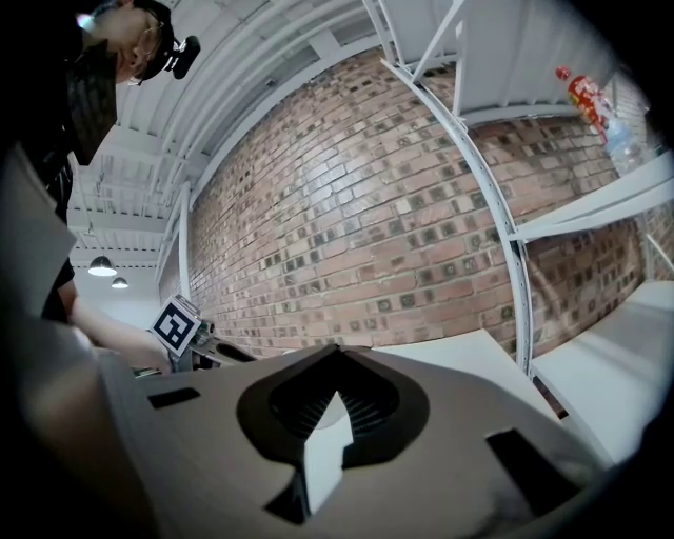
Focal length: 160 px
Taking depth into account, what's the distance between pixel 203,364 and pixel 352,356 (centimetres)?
26.0 centimetres
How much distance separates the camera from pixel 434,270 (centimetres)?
45.3 centimetres
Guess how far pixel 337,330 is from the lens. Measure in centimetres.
60.7 centimetres
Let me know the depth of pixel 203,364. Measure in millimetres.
182 millimetres
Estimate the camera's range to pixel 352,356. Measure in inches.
3.4 inches
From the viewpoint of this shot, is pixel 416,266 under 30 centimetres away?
No
